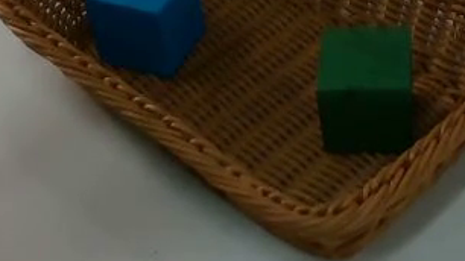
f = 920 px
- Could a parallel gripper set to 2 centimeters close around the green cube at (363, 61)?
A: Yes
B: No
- B
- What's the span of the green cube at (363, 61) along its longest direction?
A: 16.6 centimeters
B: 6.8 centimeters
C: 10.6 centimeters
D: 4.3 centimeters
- B
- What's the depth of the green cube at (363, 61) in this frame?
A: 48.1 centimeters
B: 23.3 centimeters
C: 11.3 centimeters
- A
